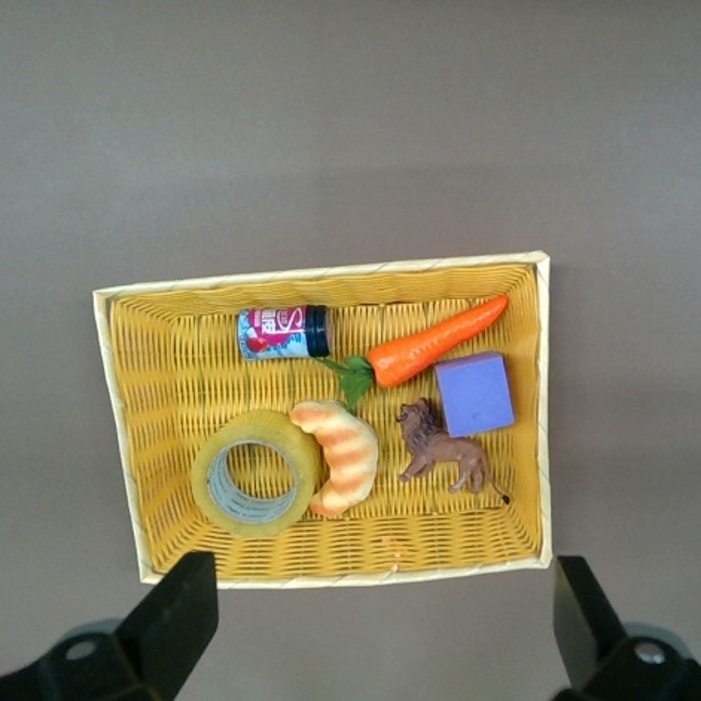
**Let me know the depth of the croissant at pixel (347, 439).**
53.6 centimetres

**Let me know the depth of the small bottle at pixel (295, 331).**
50.7 centimetres

**Let me know the depth of the carrot at pixel (401, 357).**
52.7 centimetres

**Let me know the depth of the tape at pixel (249, 517).**
54.2 centimetres

**Jaw opening for the tape at pixel (249, 517)?**
11.8 centimetres

**Give me the width of the small bottle at pixel (295, 331), please.**
4.2 centimetres

**What would a ruler say the small bottle at pixel (295, 331) is, lengthwise?**
7.9 centimetres

